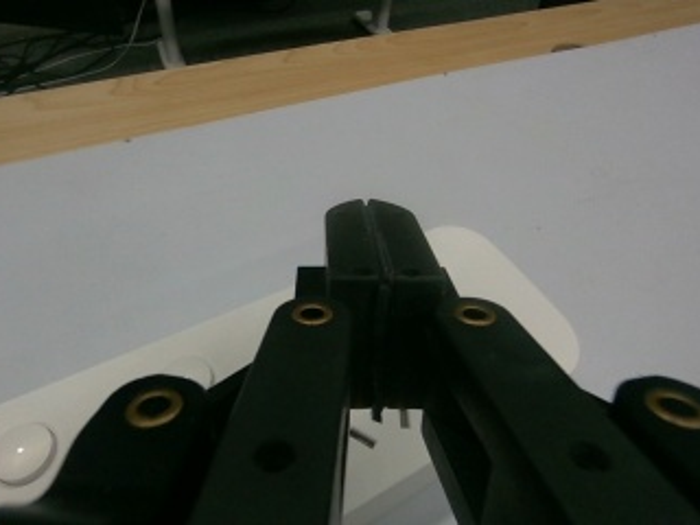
18 inches — is the surface at 285,187 closer than that to the camera? Answer: Yes.
From the camera's point of view, which is nearer: the small round button @ 22,451 or the surface at 543,178? Answer: The small round button @ 22,451.
Estimate the distance between the camera and the surface at 173,217. Answer in inches. Answer: 8.4 inches.
Identify whichever of the surface at 22,27 and the surface at 250,475 lies farther from the camera. Answer: The surface at 22,27.
